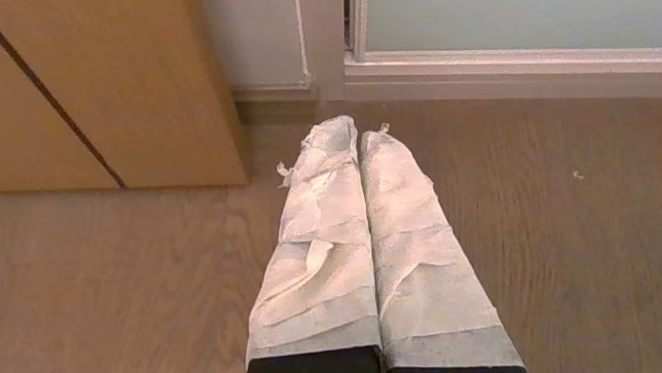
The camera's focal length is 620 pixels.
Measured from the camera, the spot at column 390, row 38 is seventy-six centimetres away.
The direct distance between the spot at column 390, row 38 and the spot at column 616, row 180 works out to thirty-three centimetres.
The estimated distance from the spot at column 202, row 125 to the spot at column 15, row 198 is thirty-four centimetres.
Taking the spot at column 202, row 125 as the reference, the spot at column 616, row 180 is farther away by fifteen centimetres.
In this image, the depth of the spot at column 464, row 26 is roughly seventy-four centimetres.
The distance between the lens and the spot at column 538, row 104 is eighty-three centimetres.
